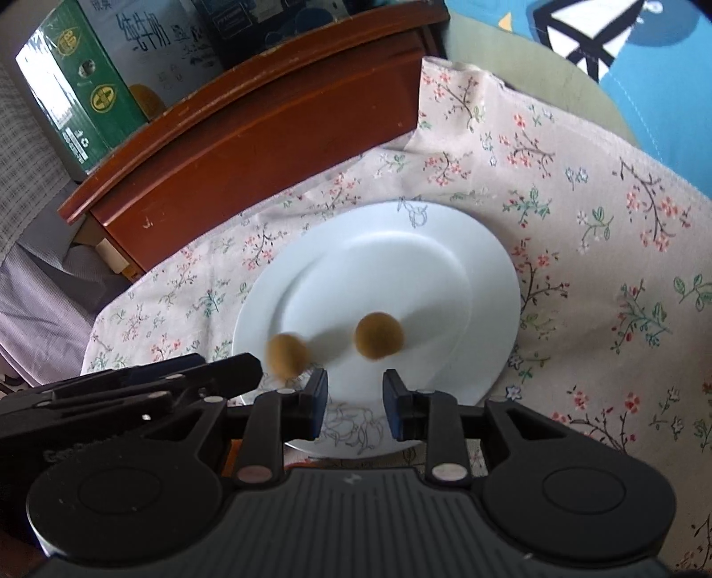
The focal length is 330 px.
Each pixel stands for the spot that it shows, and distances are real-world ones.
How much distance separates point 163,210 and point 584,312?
421 millimetres

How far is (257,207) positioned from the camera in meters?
0.364

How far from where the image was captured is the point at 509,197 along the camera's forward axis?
0.242 meters

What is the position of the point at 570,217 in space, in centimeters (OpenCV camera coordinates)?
(15.9, -5.9, 19.7)

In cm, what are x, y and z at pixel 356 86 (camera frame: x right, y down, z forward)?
(0.6, -21.7, 28.9)

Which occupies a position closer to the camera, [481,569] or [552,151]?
[481,569]

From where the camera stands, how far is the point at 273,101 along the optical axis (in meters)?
0.283

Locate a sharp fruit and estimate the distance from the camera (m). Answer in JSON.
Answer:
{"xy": [378, 335], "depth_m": 0.195}

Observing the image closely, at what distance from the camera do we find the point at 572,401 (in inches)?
5.59

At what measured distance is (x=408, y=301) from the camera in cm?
22.2

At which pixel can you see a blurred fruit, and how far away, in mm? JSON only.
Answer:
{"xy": [287, 355], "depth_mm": 200}

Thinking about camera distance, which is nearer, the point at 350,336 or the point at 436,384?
the point at 436,384

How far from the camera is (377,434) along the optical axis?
0.537 feet

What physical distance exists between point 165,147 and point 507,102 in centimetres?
32.6

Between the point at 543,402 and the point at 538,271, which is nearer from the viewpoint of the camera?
the point at 543,402

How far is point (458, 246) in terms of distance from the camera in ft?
0.739

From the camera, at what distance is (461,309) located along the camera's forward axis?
0.201m

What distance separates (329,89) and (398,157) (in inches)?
4.00

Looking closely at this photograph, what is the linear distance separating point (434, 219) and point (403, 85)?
0.171 metres
